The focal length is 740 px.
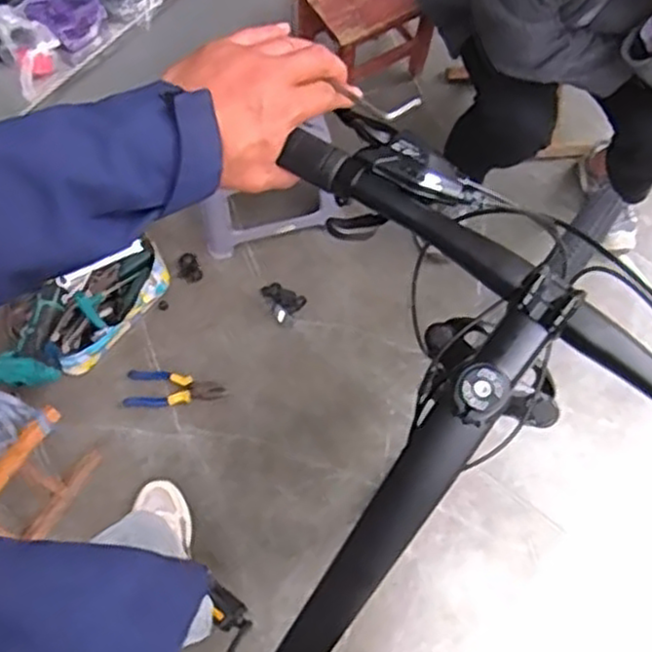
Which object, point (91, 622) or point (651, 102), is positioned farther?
point (651, 102)

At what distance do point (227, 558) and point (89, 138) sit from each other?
1046 millimetres

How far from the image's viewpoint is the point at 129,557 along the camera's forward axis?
1.951 ft

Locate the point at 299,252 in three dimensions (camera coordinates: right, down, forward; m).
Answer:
(-0.054, -0.151, 1.522)

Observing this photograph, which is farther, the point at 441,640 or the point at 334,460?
the point at 334,460

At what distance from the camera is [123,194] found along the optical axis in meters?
0.47

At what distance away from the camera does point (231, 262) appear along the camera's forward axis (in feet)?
5.03

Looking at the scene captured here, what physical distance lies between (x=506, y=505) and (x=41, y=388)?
92.1 cm

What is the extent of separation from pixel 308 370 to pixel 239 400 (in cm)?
14.7

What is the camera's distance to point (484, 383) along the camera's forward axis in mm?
514

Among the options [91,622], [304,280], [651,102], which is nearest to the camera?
[91,622]

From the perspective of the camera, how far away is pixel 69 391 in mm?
1451

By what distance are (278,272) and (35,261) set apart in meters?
1.10

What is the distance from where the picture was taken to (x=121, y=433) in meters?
1.42

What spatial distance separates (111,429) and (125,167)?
41.00 inches

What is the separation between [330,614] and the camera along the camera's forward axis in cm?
66.3

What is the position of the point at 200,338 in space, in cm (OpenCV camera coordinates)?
(-25.1, 2.5, 148.7)

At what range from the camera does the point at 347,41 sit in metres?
1.47

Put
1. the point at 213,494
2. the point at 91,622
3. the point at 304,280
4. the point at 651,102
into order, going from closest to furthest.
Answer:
the point at 91,622
the point at 651,102
the point at 213,494
the point at 304,280

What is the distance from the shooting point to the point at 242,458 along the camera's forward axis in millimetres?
1408

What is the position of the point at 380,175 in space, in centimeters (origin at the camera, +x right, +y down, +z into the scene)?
(4.0, -11.0, 54.1)

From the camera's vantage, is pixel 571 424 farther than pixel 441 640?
Yes
